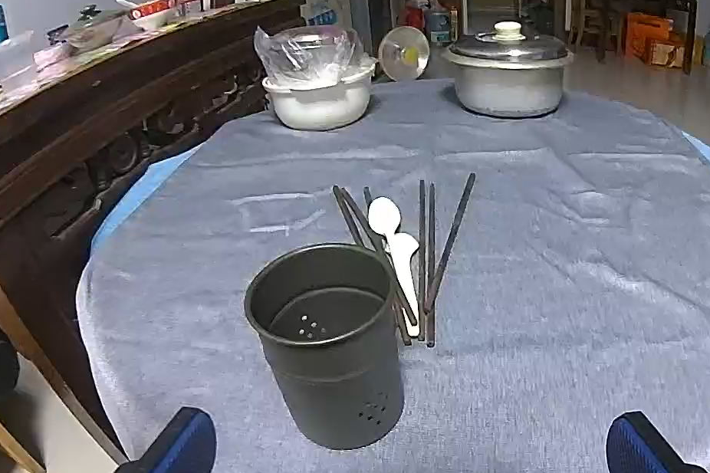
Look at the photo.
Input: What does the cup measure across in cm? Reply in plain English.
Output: 6.9 centimetres wide.
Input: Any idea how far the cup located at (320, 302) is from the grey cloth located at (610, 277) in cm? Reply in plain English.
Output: Approximately 25.8 centimetres.
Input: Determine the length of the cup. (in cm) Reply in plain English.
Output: Roughly 12.4 centimetres.
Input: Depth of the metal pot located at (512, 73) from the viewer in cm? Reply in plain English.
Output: Estimated at 64.8 centimetres.
